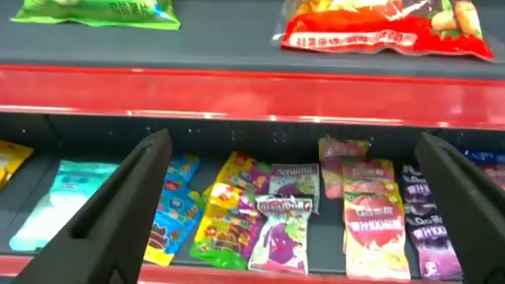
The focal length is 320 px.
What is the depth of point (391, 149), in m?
0.731
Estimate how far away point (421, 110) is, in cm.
26.2
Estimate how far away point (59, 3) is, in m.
0.310
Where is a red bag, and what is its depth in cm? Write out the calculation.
Location: (389, 15)
Endpoints: (290, 9), (477, 18)
Size in the image = sqrt((477 - 290)^2 + (18 - 9)^2) = 187 px
Physical size: about 15.7 cm
Depth = focal length * physical size / size in the image = 320 * 15.7 / 187 = 26.9 cm
